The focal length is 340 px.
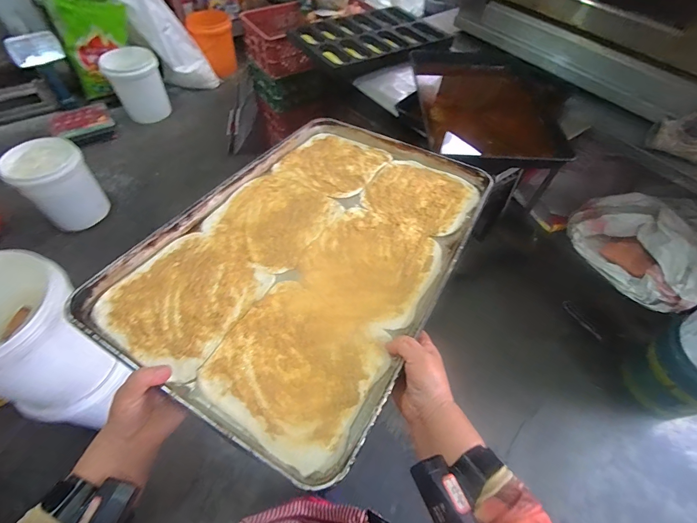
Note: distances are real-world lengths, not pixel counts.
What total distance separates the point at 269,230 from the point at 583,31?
153.4 centimetres

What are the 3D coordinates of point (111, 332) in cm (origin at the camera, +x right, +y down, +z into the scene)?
(-29.7, 8.9, 42.7)

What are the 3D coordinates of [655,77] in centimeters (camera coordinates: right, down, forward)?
(109.2, -65.4, 121.4)

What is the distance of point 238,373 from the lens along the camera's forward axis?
1.298ft

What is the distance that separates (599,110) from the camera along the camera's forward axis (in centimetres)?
122.0

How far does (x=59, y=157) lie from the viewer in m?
1.59

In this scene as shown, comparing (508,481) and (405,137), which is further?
(405,137)

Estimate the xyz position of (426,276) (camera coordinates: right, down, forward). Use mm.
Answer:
(115, 22, 505)

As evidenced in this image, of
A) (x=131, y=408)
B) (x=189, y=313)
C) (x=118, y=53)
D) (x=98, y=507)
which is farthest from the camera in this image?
(x=118, y=53)

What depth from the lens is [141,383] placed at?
358 mm

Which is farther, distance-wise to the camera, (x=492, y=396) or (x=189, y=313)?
(x=492, y=396)

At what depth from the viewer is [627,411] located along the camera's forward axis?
132.4 cm

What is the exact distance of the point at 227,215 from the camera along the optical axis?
57.3cm

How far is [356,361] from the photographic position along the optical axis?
0.41 metres

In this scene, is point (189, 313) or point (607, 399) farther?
point (607, 399)

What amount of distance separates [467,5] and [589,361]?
5.465 feet

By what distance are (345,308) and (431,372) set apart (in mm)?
144

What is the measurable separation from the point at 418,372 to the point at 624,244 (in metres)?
1.58

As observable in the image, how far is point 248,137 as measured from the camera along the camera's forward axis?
7.399 feet

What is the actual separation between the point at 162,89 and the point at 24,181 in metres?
1.18

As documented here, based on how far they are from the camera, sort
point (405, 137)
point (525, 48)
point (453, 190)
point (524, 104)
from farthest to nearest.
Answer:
1. point (525, 48)
2. point (524, 104)
3. point (405, 137)
4. point (453, 190)

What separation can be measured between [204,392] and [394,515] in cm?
107.7

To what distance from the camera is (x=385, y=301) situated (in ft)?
1.55
